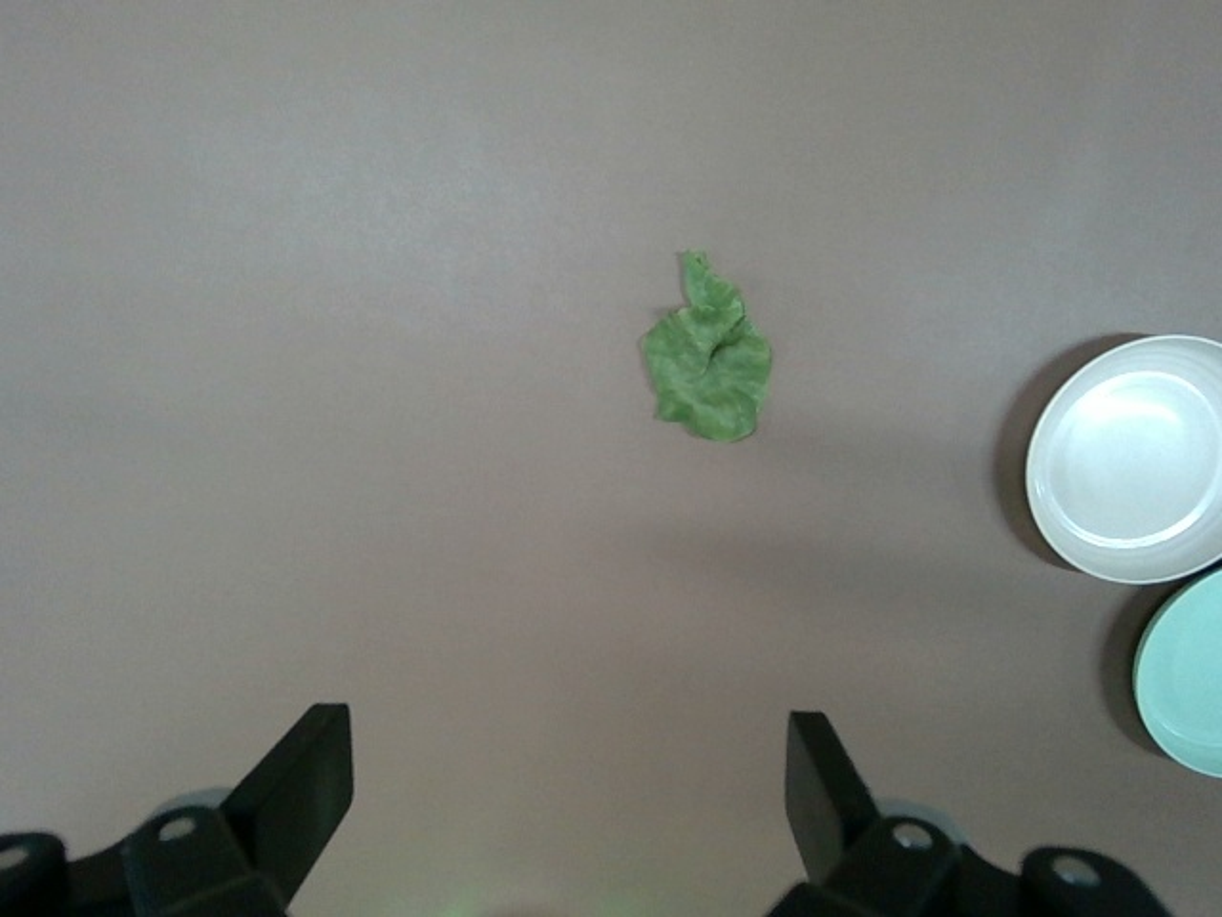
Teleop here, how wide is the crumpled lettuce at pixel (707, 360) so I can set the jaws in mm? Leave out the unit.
97
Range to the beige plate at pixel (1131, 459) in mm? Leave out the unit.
586
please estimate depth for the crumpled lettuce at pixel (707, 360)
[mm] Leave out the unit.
574
